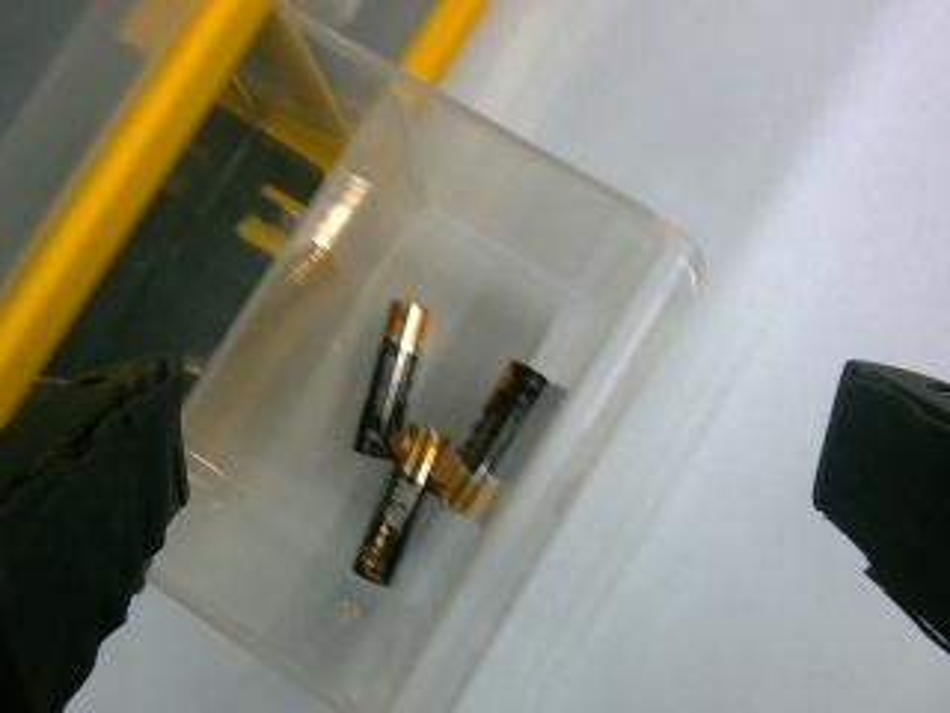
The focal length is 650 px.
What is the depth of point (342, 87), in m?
0.16
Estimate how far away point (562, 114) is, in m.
0.24
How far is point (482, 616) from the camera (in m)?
0.12
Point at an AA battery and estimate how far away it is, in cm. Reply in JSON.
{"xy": [405, 331], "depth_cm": 20.0}
